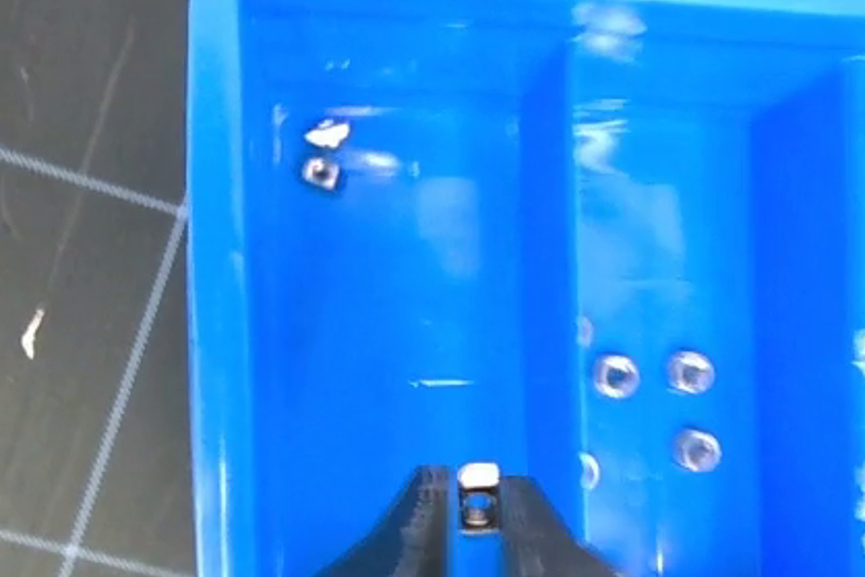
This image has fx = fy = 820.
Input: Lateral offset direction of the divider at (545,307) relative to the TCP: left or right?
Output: Right for the divider at (545,307).
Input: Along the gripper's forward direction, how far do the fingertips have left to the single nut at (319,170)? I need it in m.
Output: About 0.133 metres along the axis.
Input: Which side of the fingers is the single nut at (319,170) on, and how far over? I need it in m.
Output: It comes to 0.049 metres to the left.
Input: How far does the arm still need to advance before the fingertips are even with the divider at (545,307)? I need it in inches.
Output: Approx. 3.7 inches.
